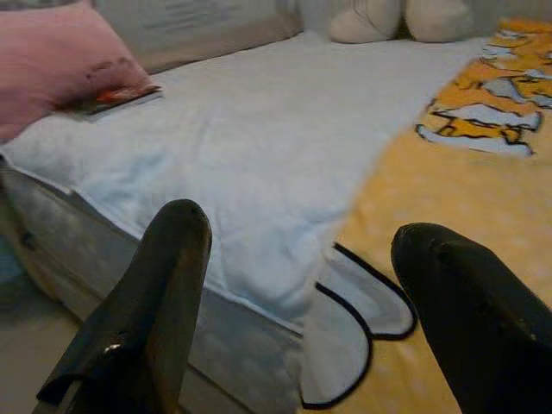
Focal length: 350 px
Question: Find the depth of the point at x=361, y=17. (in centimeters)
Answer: roughly 117.3cm

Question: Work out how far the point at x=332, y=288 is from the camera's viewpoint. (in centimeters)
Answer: roughly 31.1cm

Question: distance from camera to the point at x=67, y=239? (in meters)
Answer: roughly 0.665m

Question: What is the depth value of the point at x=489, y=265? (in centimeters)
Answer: roughly 7.2cm

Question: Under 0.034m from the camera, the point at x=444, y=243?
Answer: no

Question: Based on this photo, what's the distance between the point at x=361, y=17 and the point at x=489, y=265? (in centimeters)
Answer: roughly 129.8cm

